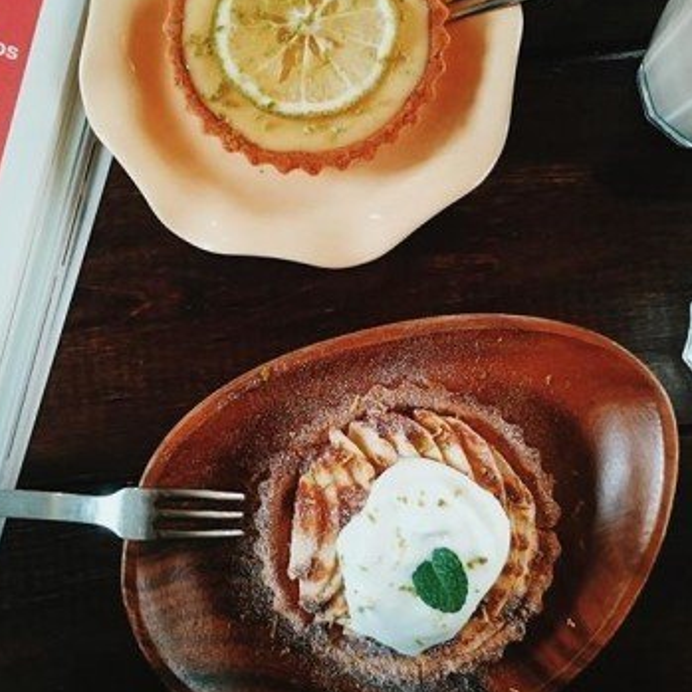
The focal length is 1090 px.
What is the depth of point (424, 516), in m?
0.364
